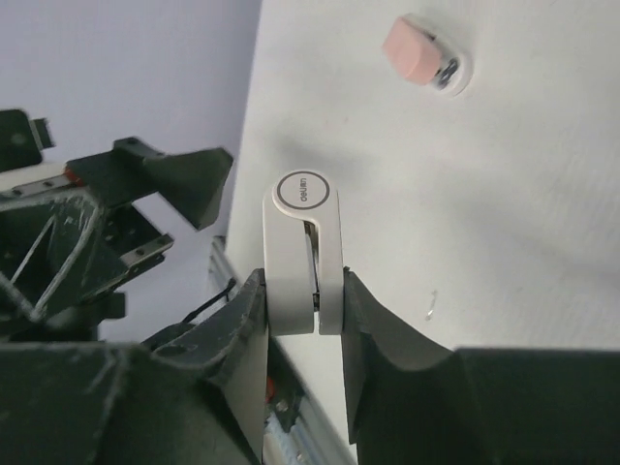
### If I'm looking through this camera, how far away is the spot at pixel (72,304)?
20.9cm

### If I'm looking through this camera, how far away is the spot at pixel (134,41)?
56.2cm

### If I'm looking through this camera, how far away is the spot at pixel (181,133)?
64.3cm

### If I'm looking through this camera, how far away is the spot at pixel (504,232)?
21.1cm

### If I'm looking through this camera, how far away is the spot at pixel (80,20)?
52.6cm

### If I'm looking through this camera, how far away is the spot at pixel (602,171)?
17.0cm

